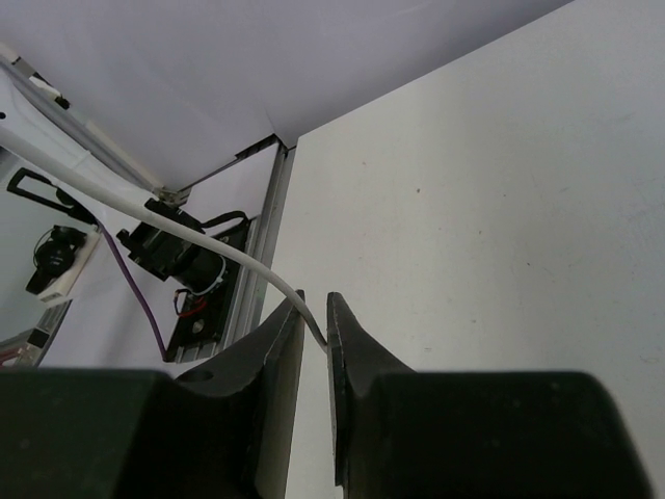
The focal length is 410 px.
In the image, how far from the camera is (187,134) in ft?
2.527

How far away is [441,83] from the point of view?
58.0 cm

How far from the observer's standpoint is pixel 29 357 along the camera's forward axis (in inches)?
30.26

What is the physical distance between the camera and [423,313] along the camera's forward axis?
0.370m

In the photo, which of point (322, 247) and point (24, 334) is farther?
point (24, 334)

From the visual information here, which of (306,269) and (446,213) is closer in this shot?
(446,213)

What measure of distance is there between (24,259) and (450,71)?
8.001 feet

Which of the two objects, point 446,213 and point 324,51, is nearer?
point 446,213

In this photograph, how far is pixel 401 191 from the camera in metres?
0.487

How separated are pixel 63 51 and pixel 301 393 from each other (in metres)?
0.678

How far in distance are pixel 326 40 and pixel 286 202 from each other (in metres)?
0.259

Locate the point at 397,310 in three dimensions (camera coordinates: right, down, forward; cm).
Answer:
(6.1, 5.2, 38.8)

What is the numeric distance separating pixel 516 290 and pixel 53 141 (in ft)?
1.535

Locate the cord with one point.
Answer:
(208, 244)

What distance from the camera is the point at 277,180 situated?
2.249ft

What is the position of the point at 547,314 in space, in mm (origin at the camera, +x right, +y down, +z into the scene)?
(164, 45, 310)

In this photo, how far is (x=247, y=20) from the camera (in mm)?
607

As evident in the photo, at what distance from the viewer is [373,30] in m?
0.609
